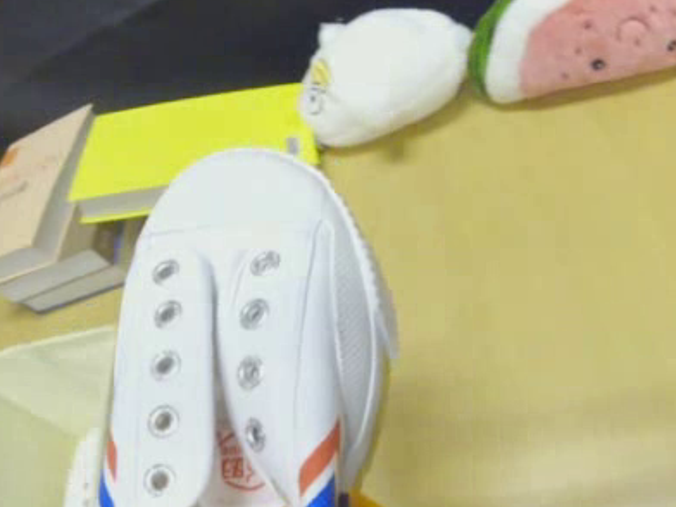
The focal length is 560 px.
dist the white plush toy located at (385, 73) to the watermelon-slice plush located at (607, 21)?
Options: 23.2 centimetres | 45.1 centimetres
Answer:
23.2 centimetres
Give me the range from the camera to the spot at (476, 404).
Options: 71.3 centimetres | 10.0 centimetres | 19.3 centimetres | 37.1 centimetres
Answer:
37.1 centimetres
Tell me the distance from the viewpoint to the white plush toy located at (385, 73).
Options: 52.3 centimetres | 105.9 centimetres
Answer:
52.3 centimetres
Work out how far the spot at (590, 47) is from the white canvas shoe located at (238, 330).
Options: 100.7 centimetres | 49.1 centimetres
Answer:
49.1 centimetres
